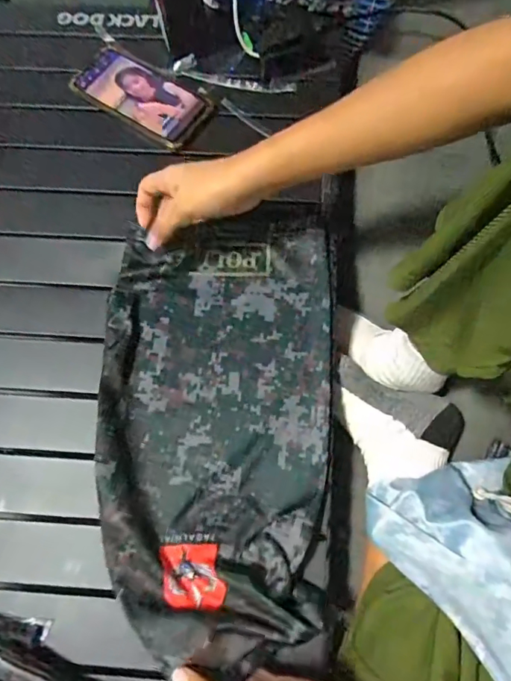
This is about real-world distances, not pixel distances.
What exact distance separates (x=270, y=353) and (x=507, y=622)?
30.3cm

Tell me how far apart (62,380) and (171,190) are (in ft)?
0.71

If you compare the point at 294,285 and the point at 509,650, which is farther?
the point at 294,285

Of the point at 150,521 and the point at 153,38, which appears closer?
the point at 150,521

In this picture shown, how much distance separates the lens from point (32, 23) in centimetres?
101.8

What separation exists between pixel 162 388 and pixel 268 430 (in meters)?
0.11

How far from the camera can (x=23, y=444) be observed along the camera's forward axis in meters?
0.45

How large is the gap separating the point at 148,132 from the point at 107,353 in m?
0.28

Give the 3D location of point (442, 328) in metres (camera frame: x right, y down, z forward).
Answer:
(0.148, -0.009, 0.367)

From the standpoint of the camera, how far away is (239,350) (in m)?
0.48

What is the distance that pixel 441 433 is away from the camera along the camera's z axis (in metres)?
0.52

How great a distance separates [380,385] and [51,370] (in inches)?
13.68

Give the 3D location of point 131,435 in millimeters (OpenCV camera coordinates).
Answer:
(-119, 92, 446)

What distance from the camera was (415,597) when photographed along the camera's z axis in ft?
1.26

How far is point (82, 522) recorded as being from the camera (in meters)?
0.42

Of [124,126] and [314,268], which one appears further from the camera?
[124,126]

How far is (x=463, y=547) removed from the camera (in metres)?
0.40

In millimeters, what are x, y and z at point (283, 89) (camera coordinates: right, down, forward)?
(35, -312, 600)

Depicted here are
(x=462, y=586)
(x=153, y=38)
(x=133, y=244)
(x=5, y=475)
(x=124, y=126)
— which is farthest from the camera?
(x=153, y=38)

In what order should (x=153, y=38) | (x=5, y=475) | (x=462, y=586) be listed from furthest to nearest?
(x=153, y=38) → (x=5, y=475) → (x=462, y=586)

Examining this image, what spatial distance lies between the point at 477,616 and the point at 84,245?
515 mm

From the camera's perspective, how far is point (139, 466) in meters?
0.44

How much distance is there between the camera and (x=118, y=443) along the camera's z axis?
42.7 cm
